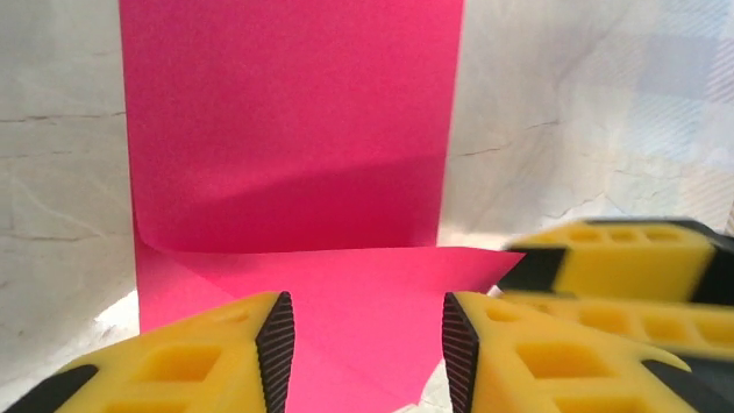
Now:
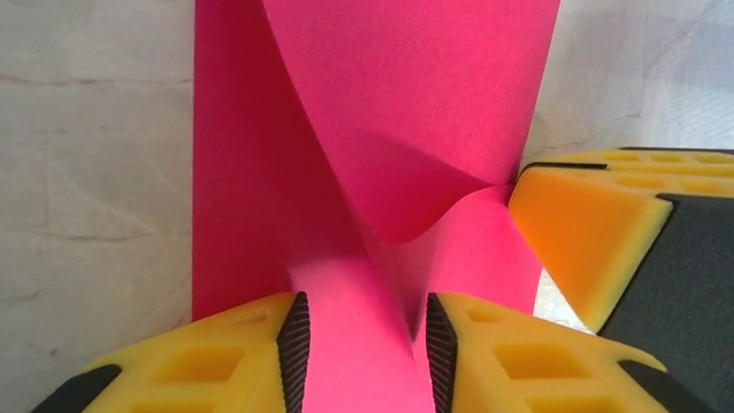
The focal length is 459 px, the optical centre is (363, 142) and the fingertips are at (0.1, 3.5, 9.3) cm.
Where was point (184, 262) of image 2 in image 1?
[128, 258]
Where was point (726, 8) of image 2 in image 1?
[631, 25]
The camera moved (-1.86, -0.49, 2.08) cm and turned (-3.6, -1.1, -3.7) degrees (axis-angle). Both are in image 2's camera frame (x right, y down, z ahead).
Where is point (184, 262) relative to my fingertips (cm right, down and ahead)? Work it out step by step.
Same point in image 1: (128, 258)
Lens distortion: small
Corrected for the turn = (128, 258) rotated by (3.6, 1.1, 3.7) degrees = (136, 212)
Parallax in y = 212 − 262 = -50 px
Pixels from centre = 212 − 142 = 70 px
Depth = (focal length × move down − pixels from centre × move ahead) / parallax = (459 × (-0.49) − 70 × 2.08) / (-50) = (-224.91 − 145.6) / (-50) = -370.51 / (-50) = 7.4 cm
Right of the camera = (x − centre x) × depth / focal length = (184 − 363) × 7.4 / 459 = -2.9 cm
Down from the camera = (y − centre y) × depth / focal length = (262 − 142) × 7.4 / 459 = 1.9 cm
From the fingertips = (right, down, depth) − fingertips = (-2.9, 1.9, 7.4) − (0.1, 3.5, 9.3) = (-3.0, -1.6, -1.9) cm
Between the fingers? no
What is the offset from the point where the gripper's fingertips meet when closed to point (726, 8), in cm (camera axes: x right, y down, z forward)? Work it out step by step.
Same point in image 1: (631, 25)
Lens distortion: small
Corrected for the turn = (631, 25) rotated by (3.6, 1.1, 3.7) degrees = (656, 11)
Parallax in x = 656 − 726 = -70 px
Pixels from centre = 656 − 363 = 293 px
Depth = (focal length × move right − pixels from centre × move ahead) / parallax = (459 × (-1.86) − 293 × 2.08) / (-70) = (-853.74 − 609.44) / (-70) = -1463.18 / (-70) = 20.9 cm
Right of the camera ≈ 16.8 cm
Down from the camera ≈ -6.2 cm
From the fingertips = (right, down, depth) − fingertips = (16.8, -6.2, 20.9) − (0.1, 3.5, 9.3) = (16.7, -9.7, 11.6) cm
Between the fingers? no
